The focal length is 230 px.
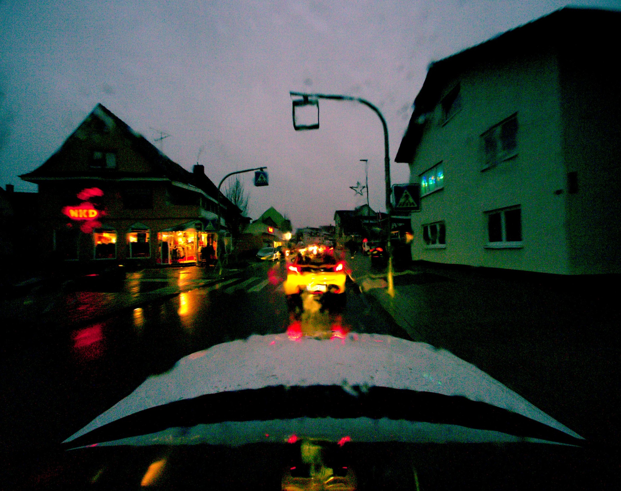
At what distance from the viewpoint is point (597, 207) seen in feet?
19.0

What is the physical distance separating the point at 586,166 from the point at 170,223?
2289cm

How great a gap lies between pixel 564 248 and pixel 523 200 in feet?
5.61

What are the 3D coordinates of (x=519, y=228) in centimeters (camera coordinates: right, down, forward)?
(640, -47, 727)

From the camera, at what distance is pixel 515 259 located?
7165mm

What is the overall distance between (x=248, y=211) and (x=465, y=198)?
13735 millimetres

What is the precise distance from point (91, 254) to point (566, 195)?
27.1m

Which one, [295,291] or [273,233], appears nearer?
[295,291]

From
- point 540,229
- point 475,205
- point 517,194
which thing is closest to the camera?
point 540,229

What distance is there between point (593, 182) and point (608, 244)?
1.58 meters

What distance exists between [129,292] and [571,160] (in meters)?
13.6

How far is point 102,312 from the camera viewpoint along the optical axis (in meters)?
5.99

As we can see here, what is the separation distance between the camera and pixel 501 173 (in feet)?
24.9

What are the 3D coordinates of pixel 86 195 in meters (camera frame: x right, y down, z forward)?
(-18.01, -3.82, 18.31)

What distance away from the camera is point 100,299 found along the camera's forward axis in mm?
7279

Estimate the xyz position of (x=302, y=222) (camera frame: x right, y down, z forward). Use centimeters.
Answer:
(-32, -56, 618)

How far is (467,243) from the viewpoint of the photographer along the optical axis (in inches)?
365

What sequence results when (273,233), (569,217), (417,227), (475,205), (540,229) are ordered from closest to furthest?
(569,217)
(540,229)
(475,205)
(417,227)
(273,233)

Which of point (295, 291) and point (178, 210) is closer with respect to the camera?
point (295, 291)

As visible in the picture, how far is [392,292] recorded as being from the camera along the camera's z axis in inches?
269

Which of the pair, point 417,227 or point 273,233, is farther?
point 273,233

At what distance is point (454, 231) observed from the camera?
33.0ft

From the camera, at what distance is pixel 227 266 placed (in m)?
16.0
